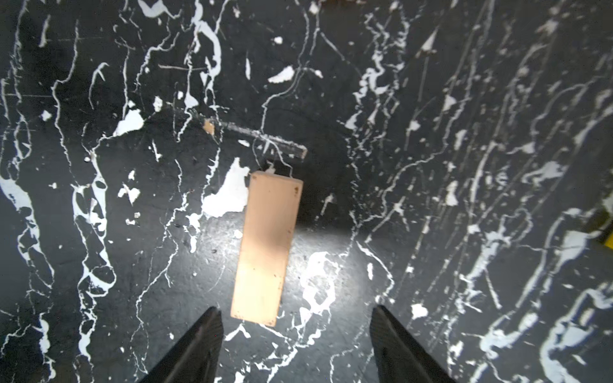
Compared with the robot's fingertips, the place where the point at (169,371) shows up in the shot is lower.
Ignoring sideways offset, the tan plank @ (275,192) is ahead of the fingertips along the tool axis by 2 inches.
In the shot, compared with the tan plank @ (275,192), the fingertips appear lower.
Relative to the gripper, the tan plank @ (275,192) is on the left.
